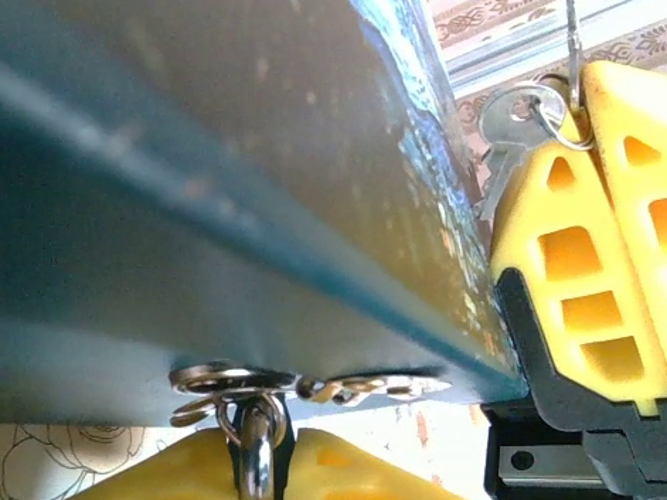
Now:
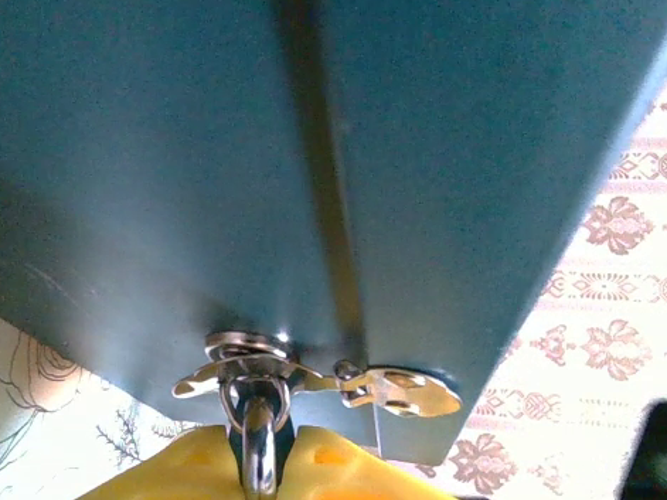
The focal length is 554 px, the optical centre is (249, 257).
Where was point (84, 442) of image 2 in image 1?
out of view
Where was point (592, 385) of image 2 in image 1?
out of view
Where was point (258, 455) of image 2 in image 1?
moved
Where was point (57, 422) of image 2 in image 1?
hidden
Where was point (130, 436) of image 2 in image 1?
out of view
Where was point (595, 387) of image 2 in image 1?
out of view
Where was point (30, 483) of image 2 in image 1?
out of view
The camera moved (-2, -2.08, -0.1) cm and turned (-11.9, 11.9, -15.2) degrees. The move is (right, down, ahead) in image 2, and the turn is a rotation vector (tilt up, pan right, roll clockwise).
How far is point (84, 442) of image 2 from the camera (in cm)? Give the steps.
Same point in image 1: out of view, so can't triangulate
Estimated depth: about 11.5 cm
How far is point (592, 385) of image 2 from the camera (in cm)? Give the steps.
Same point in image 1: out of view, so can't triangulate
Estimated depth: about 60.9 cm
